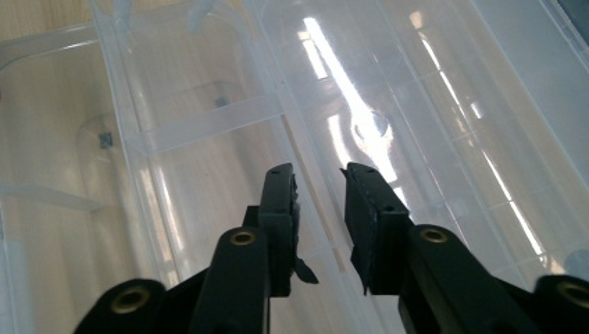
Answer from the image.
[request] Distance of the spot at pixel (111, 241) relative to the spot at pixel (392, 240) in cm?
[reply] 28
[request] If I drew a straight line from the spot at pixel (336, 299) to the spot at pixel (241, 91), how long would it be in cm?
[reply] 23
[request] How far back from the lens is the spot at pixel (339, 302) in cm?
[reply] 27
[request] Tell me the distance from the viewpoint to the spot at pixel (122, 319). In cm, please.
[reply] 5
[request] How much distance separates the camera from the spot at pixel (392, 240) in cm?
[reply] 7
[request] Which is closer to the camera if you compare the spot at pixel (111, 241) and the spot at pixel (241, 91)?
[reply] spot at pixel (111, 241)
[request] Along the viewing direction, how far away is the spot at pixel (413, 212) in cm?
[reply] 30
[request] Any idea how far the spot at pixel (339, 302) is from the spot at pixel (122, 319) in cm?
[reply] 25
